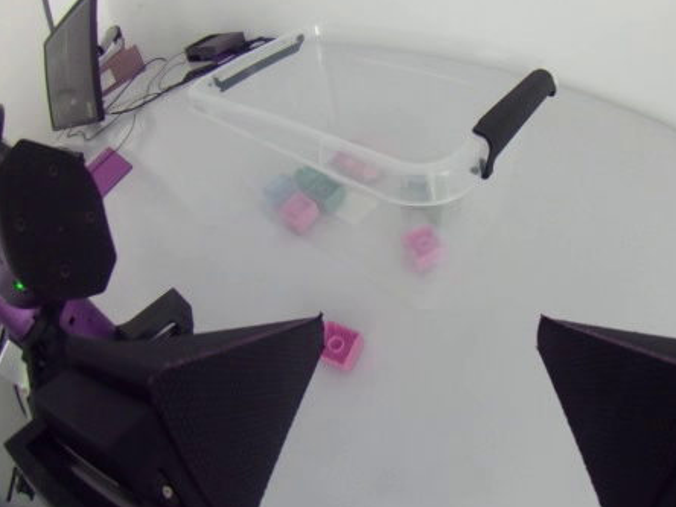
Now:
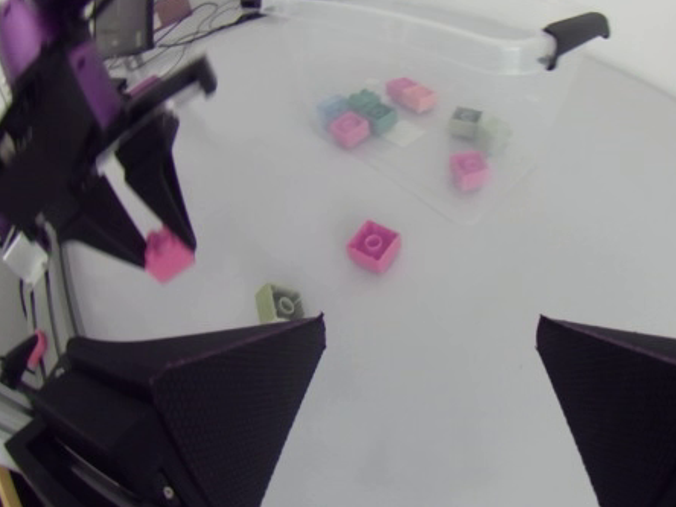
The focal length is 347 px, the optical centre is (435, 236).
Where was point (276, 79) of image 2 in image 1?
[224, 152]
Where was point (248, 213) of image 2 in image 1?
[214, 314]
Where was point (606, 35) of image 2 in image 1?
[553, 92]
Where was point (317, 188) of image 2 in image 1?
[275, 281]
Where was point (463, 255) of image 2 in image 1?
[426, 341]
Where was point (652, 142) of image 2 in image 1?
[612, 172]
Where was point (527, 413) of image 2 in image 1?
[504, 486]
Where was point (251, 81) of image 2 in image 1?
[200, 155]
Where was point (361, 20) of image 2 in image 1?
[280, 134]
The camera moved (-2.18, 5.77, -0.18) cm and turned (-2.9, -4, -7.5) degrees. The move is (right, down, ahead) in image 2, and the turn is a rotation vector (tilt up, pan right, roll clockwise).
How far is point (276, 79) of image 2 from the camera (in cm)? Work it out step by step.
Same point in image 1: (224, 152)
Lens distortion: too large to triangulate
Depth by eye ≈ 48.0 cm
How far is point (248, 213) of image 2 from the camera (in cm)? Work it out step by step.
Same point in image 1: (214, 314)
Lens distortion: too large to triangulate
Depth by eye ≈ 30.9 cm
